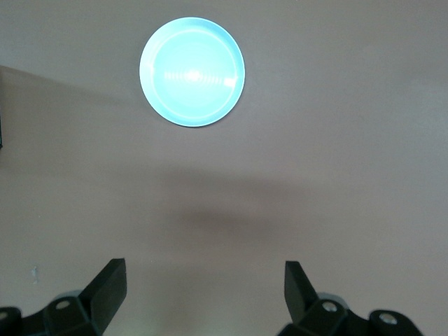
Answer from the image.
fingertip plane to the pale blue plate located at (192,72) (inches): 14
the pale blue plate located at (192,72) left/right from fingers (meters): 0.05 to the left
